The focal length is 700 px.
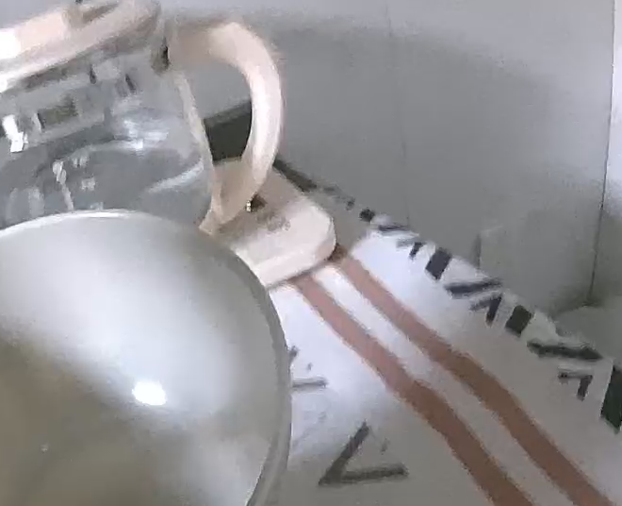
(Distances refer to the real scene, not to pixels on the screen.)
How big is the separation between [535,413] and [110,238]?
0.26 m

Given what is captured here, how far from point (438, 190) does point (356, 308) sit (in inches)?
16.38

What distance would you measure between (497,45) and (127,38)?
1.742ft

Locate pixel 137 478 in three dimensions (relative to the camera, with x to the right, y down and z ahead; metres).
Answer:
(-0.050, 0.065, 0.191)

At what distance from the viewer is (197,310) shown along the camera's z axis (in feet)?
0.63

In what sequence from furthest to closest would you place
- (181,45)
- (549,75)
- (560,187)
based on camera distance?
(560,187), (549,75), (181,45)

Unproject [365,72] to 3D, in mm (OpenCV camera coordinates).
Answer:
(59, -187, 709)

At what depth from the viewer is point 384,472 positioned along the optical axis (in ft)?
1.14

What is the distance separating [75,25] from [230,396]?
0.31 meters

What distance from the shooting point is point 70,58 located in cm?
36.0

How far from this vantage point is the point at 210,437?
0.19m

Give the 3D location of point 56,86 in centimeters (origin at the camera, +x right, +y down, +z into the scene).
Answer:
(-13.8, -9.7, 36.8)

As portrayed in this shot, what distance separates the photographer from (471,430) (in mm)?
362

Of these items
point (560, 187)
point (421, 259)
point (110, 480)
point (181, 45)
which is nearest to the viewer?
point (110, 480)

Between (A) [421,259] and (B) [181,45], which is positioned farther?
(A) [421,259]

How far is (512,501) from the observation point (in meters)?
0.33

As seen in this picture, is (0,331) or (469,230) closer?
(0,331)

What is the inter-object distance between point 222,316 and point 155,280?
0.086ft

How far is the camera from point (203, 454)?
0.19 m

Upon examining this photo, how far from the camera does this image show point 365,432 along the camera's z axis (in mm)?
371

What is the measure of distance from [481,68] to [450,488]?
57.6 centimetres

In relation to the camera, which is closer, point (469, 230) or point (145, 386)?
point (145, 386)

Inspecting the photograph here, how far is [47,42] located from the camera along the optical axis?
39.8cm
